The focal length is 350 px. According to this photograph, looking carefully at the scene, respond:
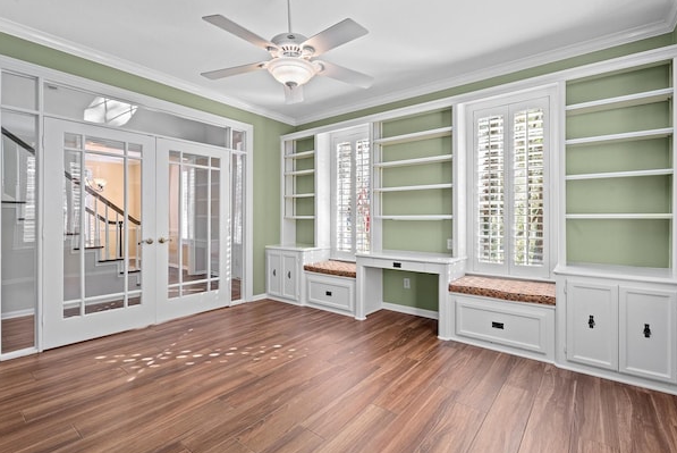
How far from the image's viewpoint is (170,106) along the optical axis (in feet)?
13.2

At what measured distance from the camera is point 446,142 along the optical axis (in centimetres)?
411

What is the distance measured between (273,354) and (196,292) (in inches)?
68.7

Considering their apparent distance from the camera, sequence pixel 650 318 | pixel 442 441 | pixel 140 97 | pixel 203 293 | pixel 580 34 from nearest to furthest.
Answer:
1. pixel 442 441
2. pixel 650 318
3. pixel 580 34
4. pixel 140 97
5. pixel 203 293

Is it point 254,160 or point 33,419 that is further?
point 254,160

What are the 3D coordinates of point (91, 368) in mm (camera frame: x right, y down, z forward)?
(-1985, 1137, 2843)

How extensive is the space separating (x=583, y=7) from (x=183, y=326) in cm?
469

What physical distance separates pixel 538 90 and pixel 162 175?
4.06 metres

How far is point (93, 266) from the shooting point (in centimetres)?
351

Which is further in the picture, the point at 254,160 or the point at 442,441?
the point at 254,160

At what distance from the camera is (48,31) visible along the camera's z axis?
9.81 ft

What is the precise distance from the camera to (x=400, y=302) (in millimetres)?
4517

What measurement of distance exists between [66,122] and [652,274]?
202 inches

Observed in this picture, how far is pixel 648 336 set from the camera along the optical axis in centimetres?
254

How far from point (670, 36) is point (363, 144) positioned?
310cm

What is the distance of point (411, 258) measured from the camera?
3.85 metres

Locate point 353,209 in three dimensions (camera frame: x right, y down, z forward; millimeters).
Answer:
(203, -237, 4864)

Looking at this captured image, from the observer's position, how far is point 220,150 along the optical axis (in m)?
4.59

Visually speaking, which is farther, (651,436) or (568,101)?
(568,101)

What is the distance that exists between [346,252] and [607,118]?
3.27 meters

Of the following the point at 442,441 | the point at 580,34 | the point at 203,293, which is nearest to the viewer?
the point at 442,441

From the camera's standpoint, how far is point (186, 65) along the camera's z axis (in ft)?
12.1

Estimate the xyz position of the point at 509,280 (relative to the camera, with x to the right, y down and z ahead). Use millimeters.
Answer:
(1732, 550, 3575)
